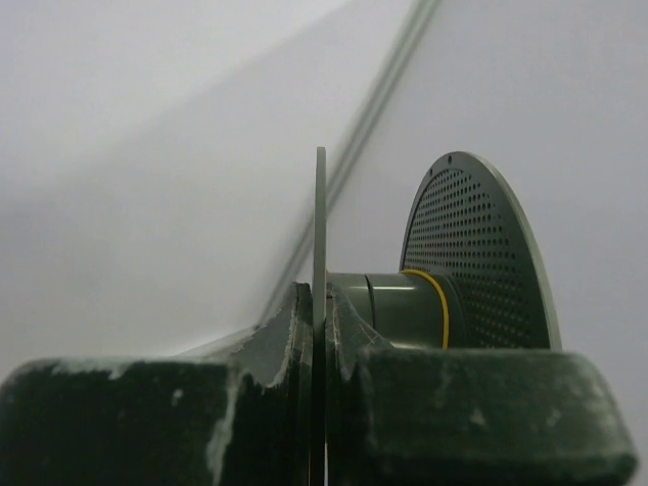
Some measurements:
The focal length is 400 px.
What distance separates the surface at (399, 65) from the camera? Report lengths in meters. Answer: about 0.761 m
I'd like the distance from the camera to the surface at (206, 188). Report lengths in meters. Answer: about 0.638 m
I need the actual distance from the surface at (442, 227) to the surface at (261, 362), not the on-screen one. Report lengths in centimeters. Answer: about 14.9 cm
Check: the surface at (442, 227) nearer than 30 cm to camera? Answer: yep
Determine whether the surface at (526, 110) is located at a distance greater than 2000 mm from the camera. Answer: nope
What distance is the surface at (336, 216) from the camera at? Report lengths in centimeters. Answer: about 89.6 cm
